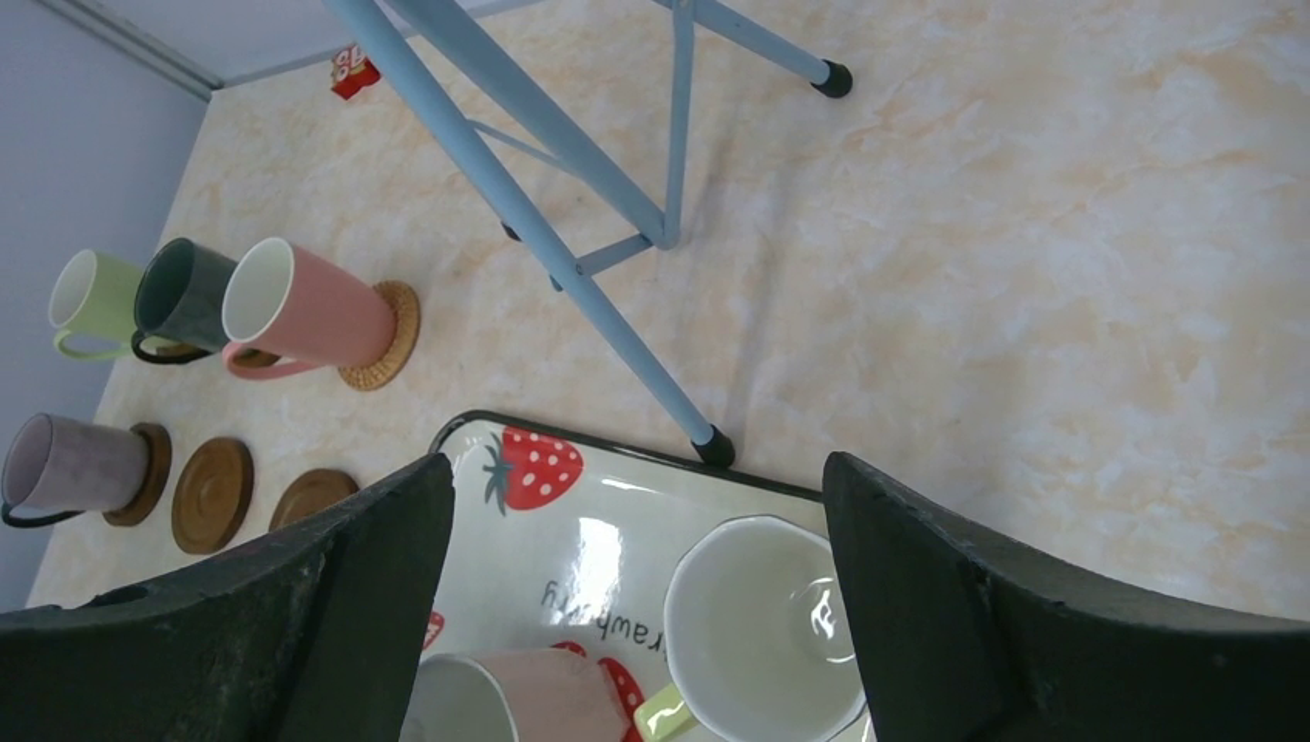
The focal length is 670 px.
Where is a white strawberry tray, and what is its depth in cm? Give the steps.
Position in the image: (580, 524)
Opposite edges: (589, 655), (638, 452)
Size in pixels = √((638 - 589)² + (655 - 452)²) = 209 px
Real size ≈ 12.5 cm
Distance from the camera = focal length · real size / size in pixels = 670 · 12.5 / 209 = 40.1 cm
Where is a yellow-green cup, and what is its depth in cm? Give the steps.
Position in the image: (93, 297)
Opposite edges: (87, 359), (99, 254)
Size in pixels = √((99 - 87)² + (359 - 254)²) = 106 px
Real size ≈ 10.8 cm
Distance from the camera = focal length · real size / size in pixels = 670 · 10.8 / 106 = 68.3 cm
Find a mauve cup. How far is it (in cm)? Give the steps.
Position in the image: (74, 464)
Opposite edges: (72, 515), (79, 423)
Size in pixels = √((79 - 72)² + (515 - 423)²) = 92 px
Real size ≈ 9.3 cm
Distance from the camera = focal length · real size / size in pixels = 670 · 9.3 / 92 = 67.7 cm
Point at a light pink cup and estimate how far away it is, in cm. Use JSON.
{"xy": [302, 309], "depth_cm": 47.6}
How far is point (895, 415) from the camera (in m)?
0.36
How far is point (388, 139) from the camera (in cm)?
65.1
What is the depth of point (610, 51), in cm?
53.4
